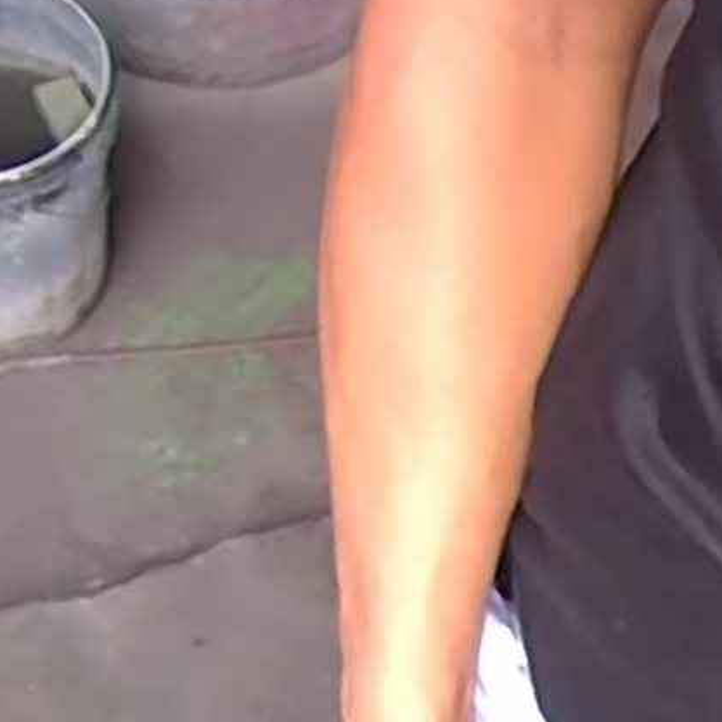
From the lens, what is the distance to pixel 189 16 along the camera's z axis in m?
1.577

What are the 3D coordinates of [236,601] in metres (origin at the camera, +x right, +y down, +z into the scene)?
(-0.134, 0.259, 1.308)

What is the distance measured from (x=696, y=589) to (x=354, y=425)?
0.396 feet

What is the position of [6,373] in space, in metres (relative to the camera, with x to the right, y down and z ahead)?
(-0.427, 0.015, 1.454)

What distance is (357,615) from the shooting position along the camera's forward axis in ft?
1.268

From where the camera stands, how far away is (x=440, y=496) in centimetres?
36.7

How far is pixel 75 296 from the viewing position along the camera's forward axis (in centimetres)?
144.6

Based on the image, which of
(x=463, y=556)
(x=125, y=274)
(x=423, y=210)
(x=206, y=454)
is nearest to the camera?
(x=423, y=210)

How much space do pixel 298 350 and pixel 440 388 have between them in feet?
3.772

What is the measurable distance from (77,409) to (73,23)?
44.3cm

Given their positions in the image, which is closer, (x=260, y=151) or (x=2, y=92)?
(x=2, y=92)

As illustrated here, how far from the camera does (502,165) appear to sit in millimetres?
333

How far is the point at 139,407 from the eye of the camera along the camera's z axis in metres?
1.455

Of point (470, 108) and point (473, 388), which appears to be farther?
point (473, 388)

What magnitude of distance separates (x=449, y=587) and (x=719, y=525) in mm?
123

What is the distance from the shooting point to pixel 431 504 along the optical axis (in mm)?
367

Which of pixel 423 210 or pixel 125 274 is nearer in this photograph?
pixel 423 210

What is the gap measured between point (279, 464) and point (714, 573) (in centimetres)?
118.6

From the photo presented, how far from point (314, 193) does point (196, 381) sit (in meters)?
0.345

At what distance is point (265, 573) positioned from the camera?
1.324 m

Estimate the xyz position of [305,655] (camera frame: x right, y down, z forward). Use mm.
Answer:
(-58, 307, 1272)

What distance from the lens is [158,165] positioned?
1761mm

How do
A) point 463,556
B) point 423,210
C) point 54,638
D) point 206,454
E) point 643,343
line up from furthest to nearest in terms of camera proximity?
point 206,454 → point 54,638 → point 463,556 → point 423,210 → point 643,343
